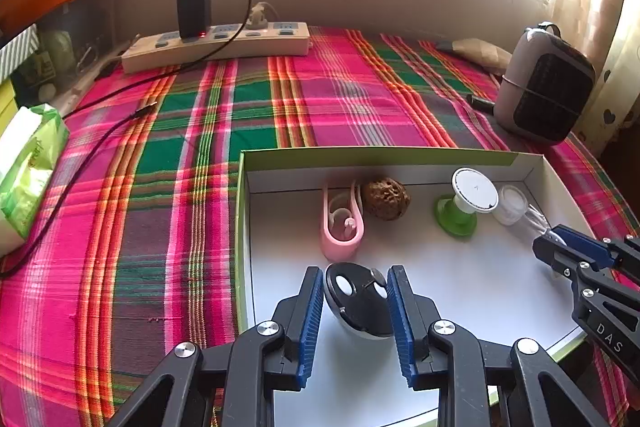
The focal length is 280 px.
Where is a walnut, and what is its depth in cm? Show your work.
Pixel: (385, 198)
Opposite edges: (361, 186), (406, 209)
Size in pixels = √((406 - 361)² + (209 - 186)²) = 51 px
Actual size ≈ 2.9 cm
Distance = focal length · actual size / size in pixels = 280 · 2.9 / 51 = 15.9 cm
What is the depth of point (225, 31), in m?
0.281
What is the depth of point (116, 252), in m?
0.122
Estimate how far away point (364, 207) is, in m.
0.160
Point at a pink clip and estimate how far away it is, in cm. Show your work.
Pixel: (342, 225)
Opposite edges: (321, 222), (363, 222)
Size in pixels = 363 - 321 = 42 px
Actual size ≈ 2.2 cm
Distance = focal length · actual size / size in pixels = 280 · 2.2 / 42 = 14.7 cm
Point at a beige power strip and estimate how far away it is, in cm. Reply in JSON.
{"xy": [282, 39], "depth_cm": 28.5}
